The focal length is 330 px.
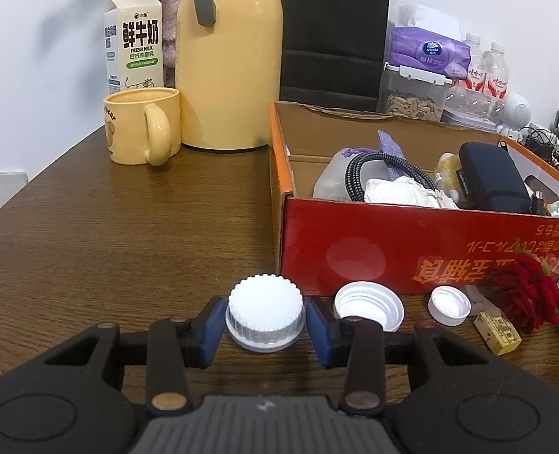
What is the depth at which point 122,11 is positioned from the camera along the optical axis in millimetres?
354

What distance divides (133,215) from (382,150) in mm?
234

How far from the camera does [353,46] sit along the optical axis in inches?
18.10

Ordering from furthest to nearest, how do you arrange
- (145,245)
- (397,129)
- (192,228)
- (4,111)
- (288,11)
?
(4,111) > (288,11) > (397,129) > (192,228) > (145,245)

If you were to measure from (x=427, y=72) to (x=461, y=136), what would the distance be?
0.142 m

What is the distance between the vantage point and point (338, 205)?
0.536 ft

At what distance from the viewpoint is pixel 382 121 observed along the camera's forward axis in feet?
1.207

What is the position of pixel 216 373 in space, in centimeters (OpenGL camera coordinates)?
(-3.2, -7.5, -15.6)

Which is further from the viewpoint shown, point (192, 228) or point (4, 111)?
point (4, 111)

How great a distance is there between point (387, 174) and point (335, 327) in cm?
19.9

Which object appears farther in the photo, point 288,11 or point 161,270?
point 288,11

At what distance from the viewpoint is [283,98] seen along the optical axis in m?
0.509

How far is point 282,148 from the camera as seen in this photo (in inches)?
8.70

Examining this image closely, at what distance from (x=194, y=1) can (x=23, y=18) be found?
56.1 centimetres

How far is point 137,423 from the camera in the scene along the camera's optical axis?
0.167ft

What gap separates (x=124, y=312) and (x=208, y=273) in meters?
0.063

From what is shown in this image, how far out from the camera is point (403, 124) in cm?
37.0

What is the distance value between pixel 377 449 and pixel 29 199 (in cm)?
37.9

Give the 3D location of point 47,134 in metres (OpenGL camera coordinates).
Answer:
(-0.553, 0.221, -0.628)

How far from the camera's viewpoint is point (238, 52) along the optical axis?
1.125 ft

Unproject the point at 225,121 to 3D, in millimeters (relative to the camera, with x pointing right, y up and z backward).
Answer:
(-65, 128, -383)

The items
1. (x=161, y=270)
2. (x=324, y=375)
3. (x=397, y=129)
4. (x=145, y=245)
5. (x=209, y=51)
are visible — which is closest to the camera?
(x=324, y=375)

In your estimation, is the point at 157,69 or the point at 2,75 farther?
the point at 2,75
